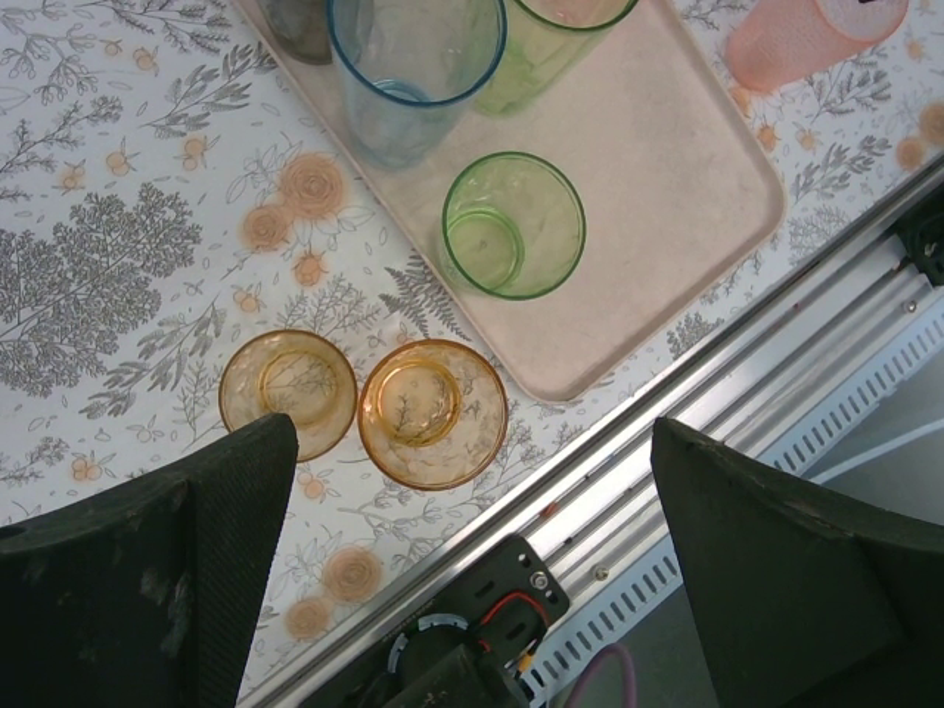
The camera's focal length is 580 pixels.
Sideways move to line up with the pink tumbler, please.
(1) left 21.5 centimeters (2) right 21.5 centimeters
-> 2
Euclidean distance, fingertips → the tray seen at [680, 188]?
(1) 18.9 centimeters (2) 36.7 centimeters
-> 2
If we only count the gripper's forward direction, how far is the pink tumbler from the fingertips?
(1) 59.9 centimeters (2) 19.0 centimeters (3) 106.3 centimeters (4) 33.7 centimeters
-> 4
